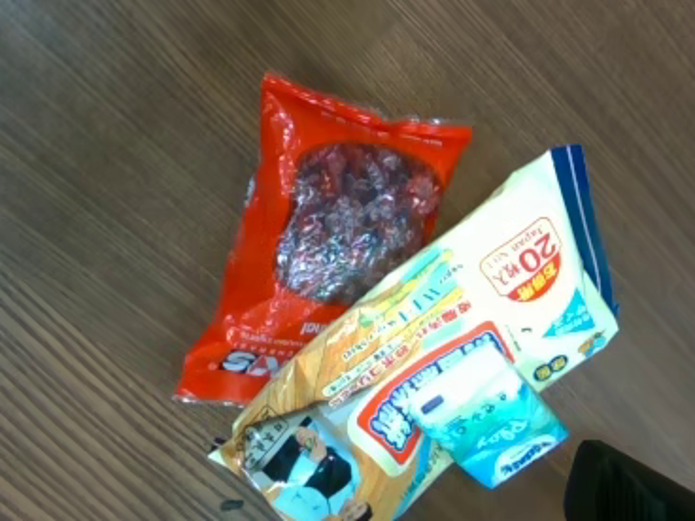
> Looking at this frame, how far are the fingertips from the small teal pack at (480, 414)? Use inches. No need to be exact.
I estimate 9 in.
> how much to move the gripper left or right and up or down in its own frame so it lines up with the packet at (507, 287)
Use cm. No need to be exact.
You'd move 11 cm right and 7 cm down.
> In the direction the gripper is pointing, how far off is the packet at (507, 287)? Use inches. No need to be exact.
7 in along the approach axis.
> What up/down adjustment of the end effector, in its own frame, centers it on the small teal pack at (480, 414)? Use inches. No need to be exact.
It's 5 in down.
